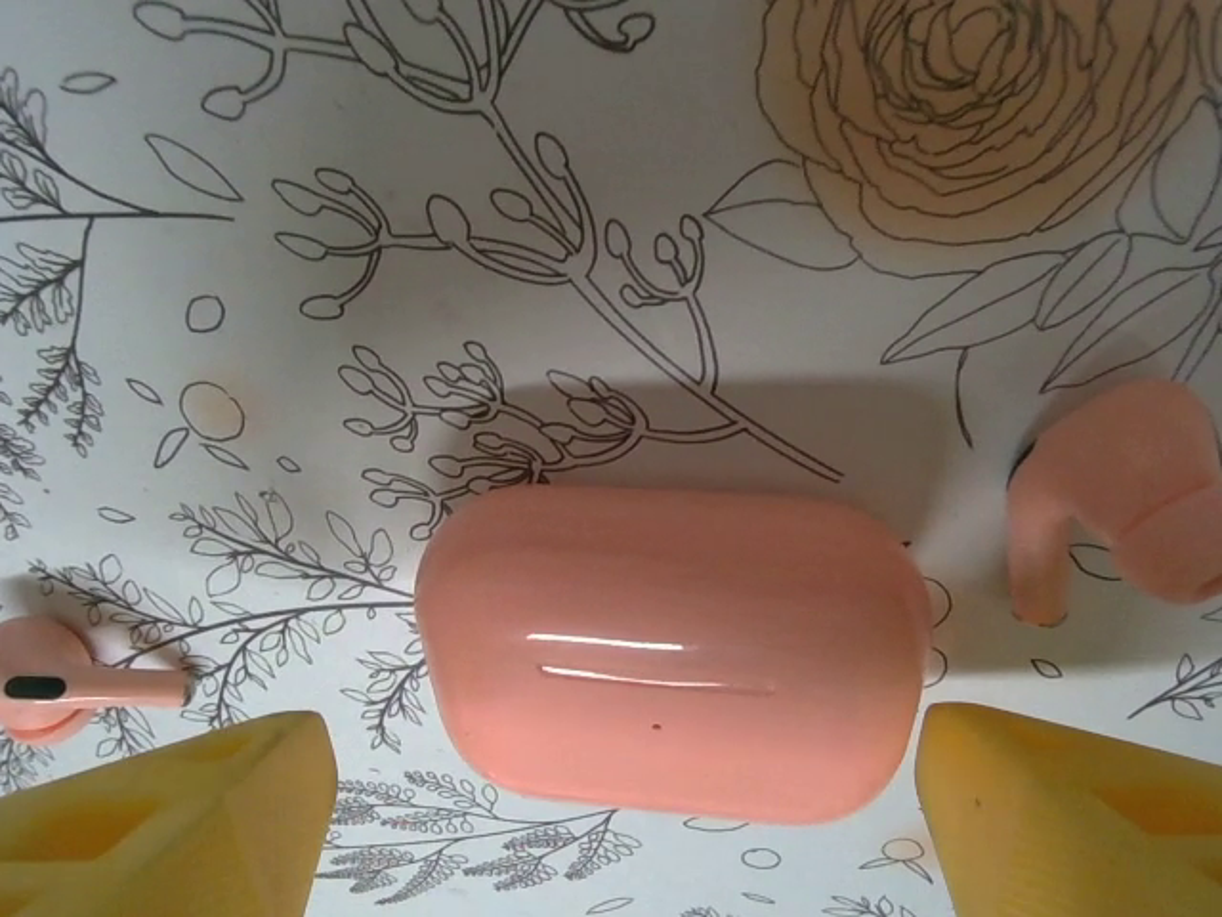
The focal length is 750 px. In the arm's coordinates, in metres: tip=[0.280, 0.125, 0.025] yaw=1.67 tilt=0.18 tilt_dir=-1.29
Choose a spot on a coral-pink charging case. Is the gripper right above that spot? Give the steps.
Coral-pink charging case: at (673, 650)
Where the gripper would land: (626, 742)
Offset right in the image ≈ 0.006 m
Offset up in the image ≈ 0.020 m
Image right, in the arm's axes = (cos(yaw), sin(yaw)) = (cos(1.67), sin(1.67)) = (-0.099, 0.995)
Image up, in the arm's axes = (-sin(yaw), cos(yaw)) = (-0.995, -0.099)
Move = offset right × image right + offset up × image up = 0.006 × (-0.099, 0.995) + 0.020 × (-0.995, -0.099) = (-0.020, 0.004) m
New position = tip + move = (0.280, 0.125) + (-0.020, 0.004) = (0.260, 0.129) m
Length of the move = √((-0.020)² + 0.004²) = 0.02040 m
Lined up (within 0.02 m)? 0.02040 ≥ 0.02, so no
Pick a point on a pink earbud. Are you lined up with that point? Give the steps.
Pink earbud: at (52, 686)
Where the gripper would land: (626, 742)
Offset right in the image ≈ -0.088 m
Offset up in the image ≈ -0.006 m, ignoring height (the point only appears above the landing spot because of the viewpoint)
Image right, in the arm's axes = (cos(yaw), sin(yaw)) = (cos(1.67), sin(1.67)) = (-0.099, 0.995)
Image up, in the arm's axes = (-sin(yaw), cos(yaw)) = (-0.995, -0.099)
Move = offset right × image right + offset up × image up = -0.088 × (-0.099, 0.995) + (-0.006) × (-0.995, -0.099) = (0.015, -0.087) m
New position = tip + move = (0.280, 0.125) + (0.015, -0.087) = (0.295, 0.038) m
Length of the move = √(0.015² + (-0.087)²) = 0.088 m
Lined up (within 0.02 m)? 0.088 ≥ 0.02, so no
